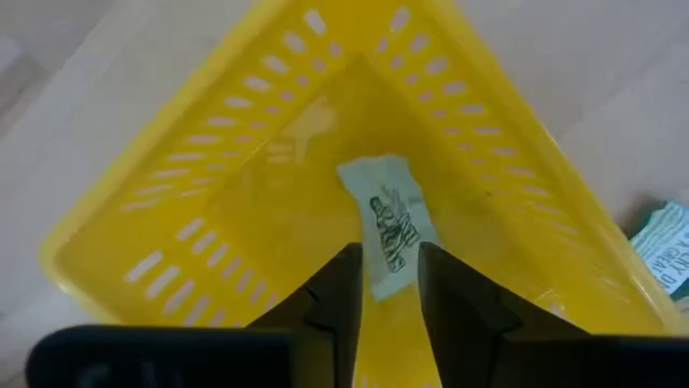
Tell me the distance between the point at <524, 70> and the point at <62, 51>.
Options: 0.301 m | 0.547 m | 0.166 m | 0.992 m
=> 0.166 m
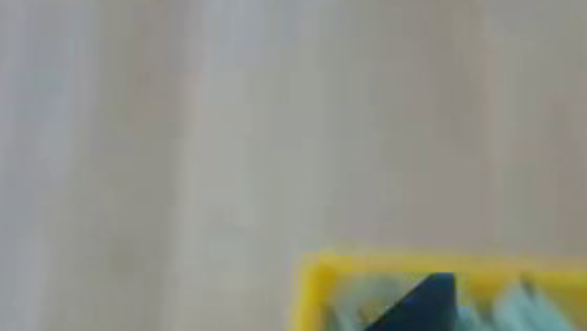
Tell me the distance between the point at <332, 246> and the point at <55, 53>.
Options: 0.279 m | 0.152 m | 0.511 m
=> 0.152 m
